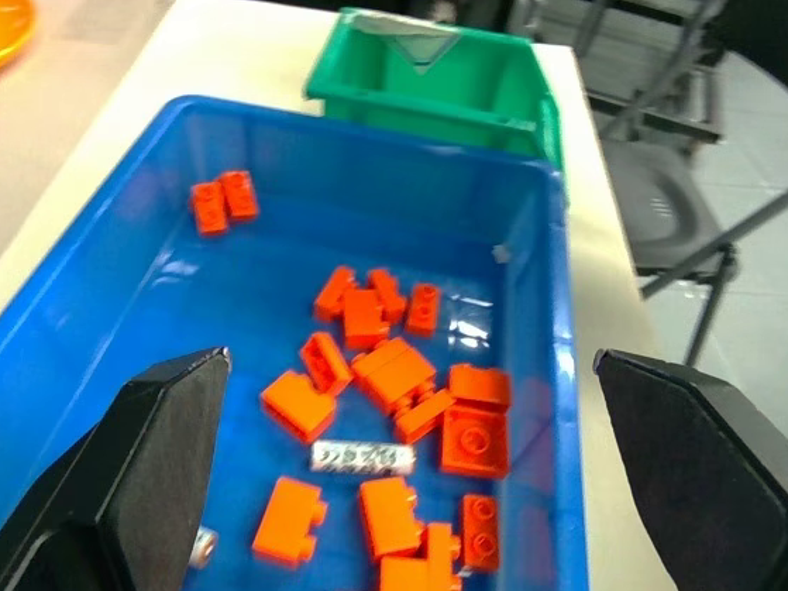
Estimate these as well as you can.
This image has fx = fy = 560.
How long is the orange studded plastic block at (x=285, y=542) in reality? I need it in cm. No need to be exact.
Somewhere around 3 centimetres.

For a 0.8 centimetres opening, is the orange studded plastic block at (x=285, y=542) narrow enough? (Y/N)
N

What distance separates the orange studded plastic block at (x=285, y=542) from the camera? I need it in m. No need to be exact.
0.21 metres, roughly.

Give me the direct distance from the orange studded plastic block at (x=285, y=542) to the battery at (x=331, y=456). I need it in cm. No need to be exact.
Somewhere around 4 centimetres.

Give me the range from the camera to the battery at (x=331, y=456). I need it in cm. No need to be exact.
About 24 centimetres.

